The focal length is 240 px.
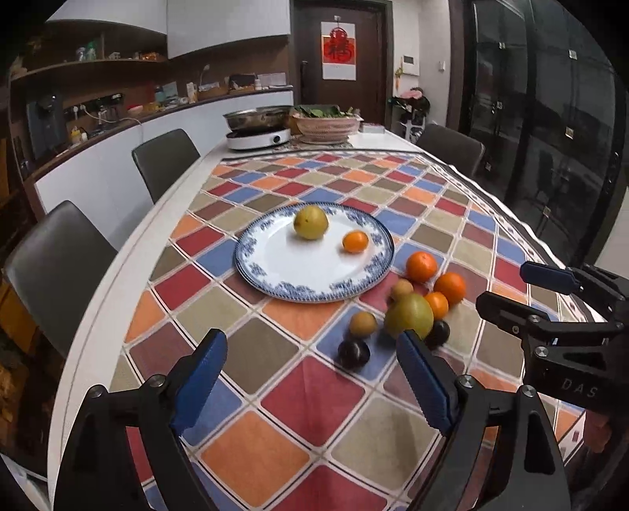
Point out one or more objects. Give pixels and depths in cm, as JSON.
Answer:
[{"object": "steel pot", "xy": [258, 119], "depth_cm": 71.2}, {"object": "blue-and-white plate", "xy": [251, 271], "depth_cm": 29.3}, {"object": "large green fruit", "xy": [409, 315], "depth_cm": 20.0}, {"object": "yellow-green round fruit", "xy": [310, 223], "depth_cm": 32.1}, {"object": "small orange", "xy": [355, 241], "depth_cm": 31.2}]

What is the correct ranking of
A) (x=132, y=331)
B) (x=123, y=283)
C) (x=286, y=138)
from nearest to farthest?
1. (x=132, y=331)
2. (x=123, y=283)
3. (x=286, y=138)

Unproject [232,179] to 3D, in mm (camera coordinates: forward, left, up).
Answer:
(575, 207, 230)

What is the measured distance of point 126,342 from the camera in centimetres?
22.1

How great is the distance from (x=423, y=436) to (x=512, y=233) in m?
0.452

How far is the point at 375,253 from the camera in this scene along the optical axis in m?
0.316

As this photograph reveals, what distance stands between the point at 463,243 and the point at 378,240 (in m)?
0.161

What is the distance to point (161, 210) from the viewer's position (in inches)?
18.72

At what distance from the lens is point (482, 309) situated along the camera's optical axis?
12.7 cm

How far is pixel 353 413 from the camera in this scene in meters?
0.176

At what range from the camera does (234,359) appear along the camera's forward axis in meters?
0.218

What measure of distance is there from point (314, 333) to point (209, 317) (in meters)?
0.122

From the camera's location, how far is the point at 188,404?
65mm

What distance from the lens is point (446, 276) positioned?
0.244 metres

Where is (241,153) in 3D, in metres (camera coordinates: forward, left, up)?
(0.770, 0.251, 0.405)

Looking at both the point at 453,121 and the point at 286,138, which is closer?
the point at 286,138

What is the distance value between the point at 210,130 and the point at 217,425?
2.123 m

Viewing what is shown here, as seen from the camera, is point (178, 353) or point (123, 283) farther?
point (123, 283)
